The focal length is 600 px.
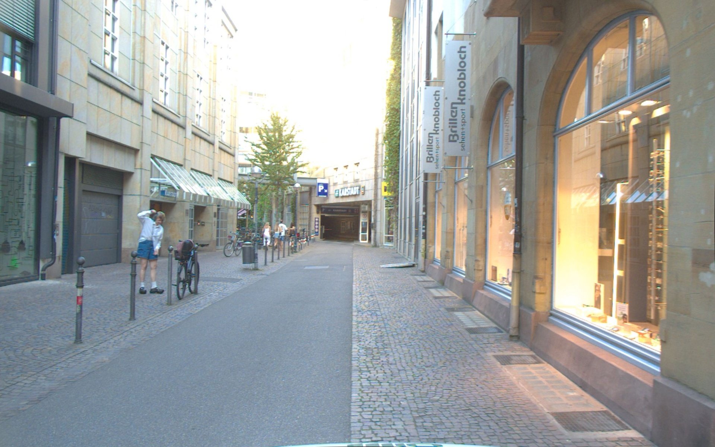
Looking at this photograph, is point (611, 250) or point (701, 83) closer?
point (701, 83)

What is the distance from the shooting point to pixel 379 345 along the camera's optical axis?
765 cm

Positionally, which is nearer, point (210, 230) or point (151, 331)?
point (151, 331)

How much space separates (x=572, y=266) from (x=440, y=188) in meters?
11.6

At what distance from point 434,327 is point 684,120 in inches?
212

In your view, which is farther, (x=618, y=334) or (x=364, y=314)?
(x=364, y=314)

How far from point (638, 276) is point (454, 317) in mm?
4322

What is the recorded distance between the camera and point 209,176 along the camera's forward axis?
31.0m

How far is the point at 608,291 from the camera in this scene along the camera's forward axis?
21.7 feet

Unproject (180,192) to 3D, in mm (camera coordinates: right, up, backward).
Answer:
(-6799, 971, -22312)

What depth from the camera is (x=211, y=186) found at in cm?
2910

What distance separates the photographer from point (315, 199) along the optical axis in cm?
5595

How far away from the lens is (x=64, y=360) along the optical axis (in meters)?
6.89

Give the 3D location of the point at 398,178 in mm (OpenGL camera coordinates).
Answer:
(1951, 2177, -33117)

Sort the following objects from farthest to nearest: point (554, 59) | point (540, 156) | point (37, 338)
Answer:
point (37, 338), point (540, 156), point (554, 59)

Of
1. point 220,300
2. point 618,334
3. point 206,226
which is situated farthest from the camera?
point 206,226

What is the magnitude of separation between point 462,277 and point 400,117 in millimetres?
20559

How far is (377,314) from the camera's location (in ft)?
33.4

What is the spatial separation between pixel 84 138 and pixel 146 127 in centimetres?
500

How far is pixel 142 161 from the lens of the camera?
21.4 meters

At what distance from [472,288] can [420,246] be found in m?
8.99

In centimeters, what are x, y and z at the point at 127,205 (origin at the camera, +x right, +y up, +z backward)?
(-835, 50, -2135)

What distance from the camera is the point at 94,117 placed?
17.5 metres
